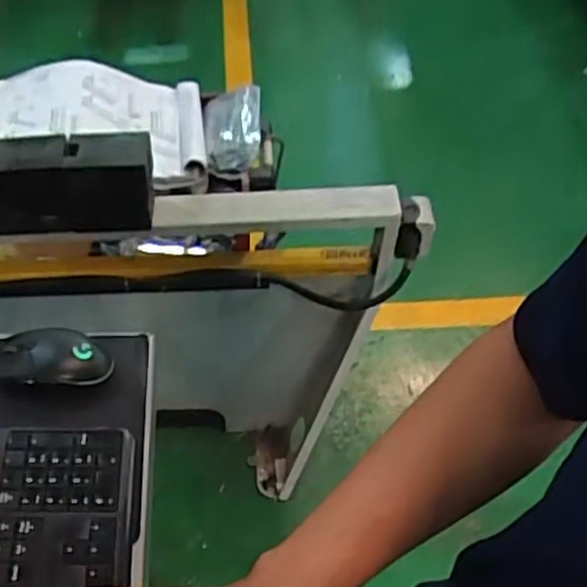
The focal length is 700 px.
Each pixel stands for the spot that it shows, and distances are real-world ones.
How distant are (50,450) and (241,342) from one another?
1.091 m

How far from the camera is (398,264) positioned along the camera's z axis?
1.397 meters

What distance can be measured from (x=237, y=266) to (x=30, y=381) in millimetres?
847

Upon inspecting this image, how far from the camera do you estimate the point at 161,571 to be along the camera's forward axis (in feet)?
5.136

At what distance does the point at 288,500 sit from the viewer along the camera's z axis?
5.756 ft

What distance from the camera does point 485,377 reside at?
0.480m

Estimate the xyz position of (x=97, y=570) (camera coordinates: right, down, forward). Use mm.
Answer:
(-146, 204, 480)

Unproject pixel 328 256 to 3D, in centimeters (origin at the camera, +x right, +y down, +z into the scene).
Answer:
(5.7, -6.0, 144.5)

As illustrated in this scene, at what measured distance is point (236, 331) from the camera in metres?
1.600

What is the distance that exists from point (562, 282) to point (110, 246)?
1.312 m

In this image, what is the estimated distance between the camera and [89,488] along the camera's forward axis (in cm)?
52.8

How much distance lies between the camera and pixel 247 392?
5.882 ft

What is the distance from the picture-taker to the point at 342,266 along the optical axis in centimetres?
146.1

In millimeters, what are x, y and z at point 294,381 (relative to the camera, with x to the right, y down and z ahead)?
(-5, 222, 1766)

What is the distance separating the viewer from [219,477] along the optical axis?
1765 millimetres
